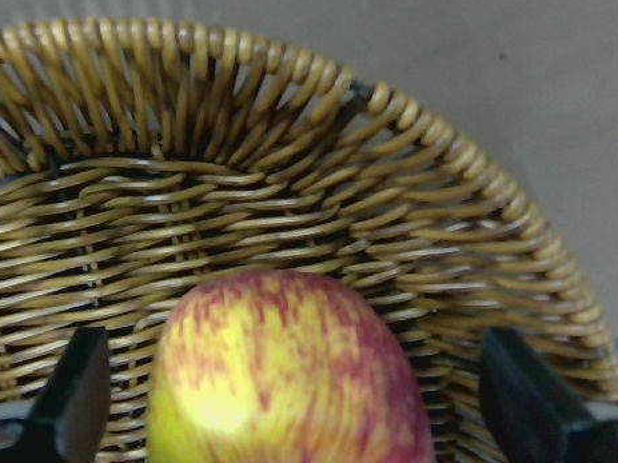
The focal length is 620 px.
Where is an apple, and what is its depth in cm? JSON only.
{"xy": [278, 368], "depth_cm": 13.5}
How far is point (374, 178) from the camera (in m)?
0.16
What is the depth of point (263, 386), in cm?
13.4
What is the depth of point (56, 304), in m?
0.19
